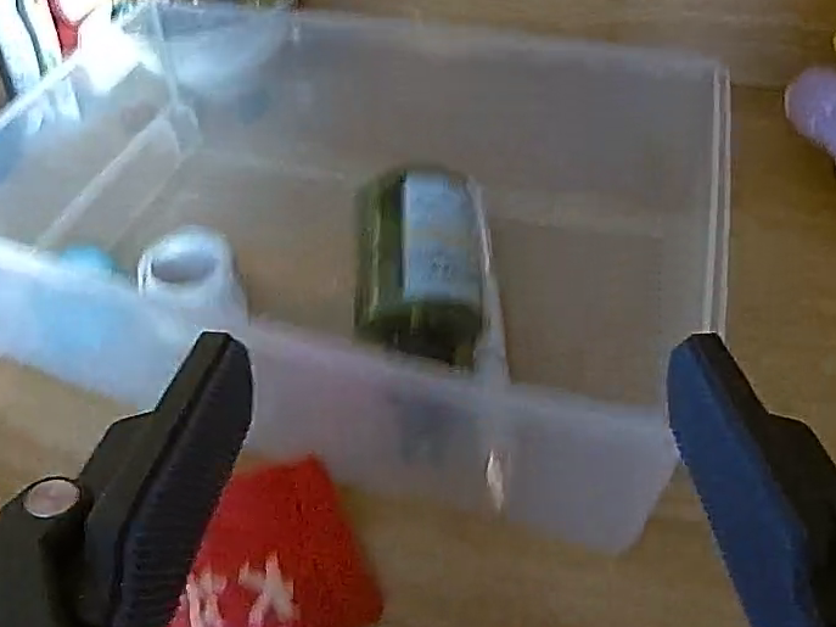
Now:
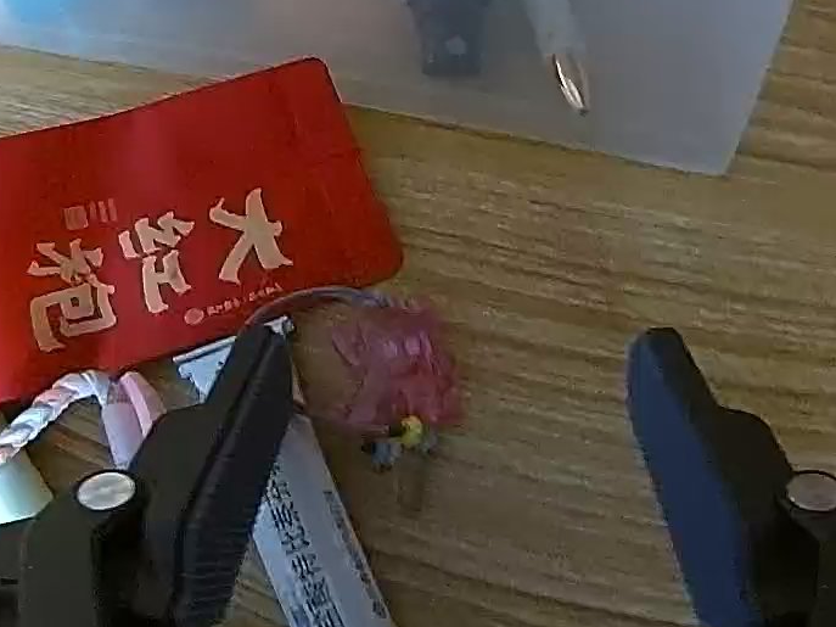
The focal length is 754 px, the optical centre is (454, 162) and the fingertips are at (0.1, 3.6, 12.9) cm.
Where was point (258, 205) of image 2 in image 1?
[275, 570]
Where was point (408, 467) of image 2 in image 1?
out of view
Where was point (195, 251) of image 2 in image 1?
[229, 601]
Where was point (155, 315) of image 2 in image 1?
out of view
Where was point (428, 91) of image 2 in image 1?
[403, 475]
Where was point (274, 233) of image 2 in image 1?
[287, 593]
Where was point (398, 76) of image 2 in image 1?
[380, 460]
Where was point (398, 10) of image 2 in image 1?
[381, 406]
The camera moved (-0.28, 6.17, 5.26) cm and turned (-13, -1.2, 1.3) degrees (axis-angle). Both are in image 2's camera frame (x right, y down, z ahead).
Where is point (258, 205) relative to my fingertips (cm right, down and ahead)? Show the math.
Same point in image 1: (275, 570)
Lens distortion: too large to triangulate
Estimated depth ≈ 15.3 cm
Right of the camera = (x - centre x) × depth / focal length = (258 - 454) × 15.3 / 754 = -4.0 cm
Down from the camera = (y - centre y) × depth / focal length = (205 - 162) × 15.3 / 754 = 0.9 cm
Offset = (right, down, depth) - fingertips = (-4.0, 0.9, 15.3) - (0.1, 3.6, 12.9) = (-4.1, -2.7, 2.4) cm
Is that point where the fingertips would close? no
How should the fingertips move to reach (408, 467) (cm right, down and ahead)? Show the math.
Same point in image 1: out of view, so can't triangulate
Estimated depth ≈ 12.7 cm
Right of the camera ≈ -0.8 cm
Down from the camera ≈ 5.5 cm
Offset = (right, down, depth) - fingertips = (-0.8, 5.5, 12.7) - (0.1, 3.6, 12.9) = (-0.9, 1.9, -0.2) cm
Is that point where the fingertips would close? maybe
